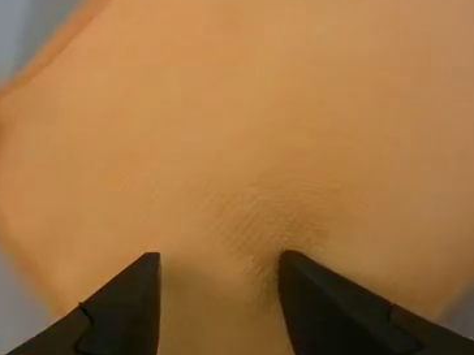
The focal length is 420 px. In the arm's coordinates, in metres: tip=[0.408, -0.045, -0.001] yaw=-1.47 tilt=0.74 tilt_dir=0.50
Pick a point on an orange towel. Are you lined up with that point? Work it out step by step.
Orange towel: pixel (311, 117)
Going straight down, the gripper lands at: (228, 276)
Error right in the picture ≈ 0.026 m
Error up in the picture ≈ 0.041 m
Picture right, in the arm's axes = (cos(yaw), sin(yaw)) = (cos(-1.47), sin(-1.47)) = (0.101, -0.995)
Picture up, in the arm's axes = (-sin(yaw), cos(yaw)) = (0.995, 0.101)
Move = error right × picture right + error up × picture up = 0.026 × (0.101, -0.995) + 0.041 × (0.995, 0.101) = (0.043, -0.022) m
Goal = tip + move = (0.408, -0.045) + (0.043, -0.022) = (0.451, -0.067) m
Length of the move = √(0.043² + (-0.022)²) = 0.048 m
Lined up (within 0.02 m)? 0.048 ≥ 0.02, so no
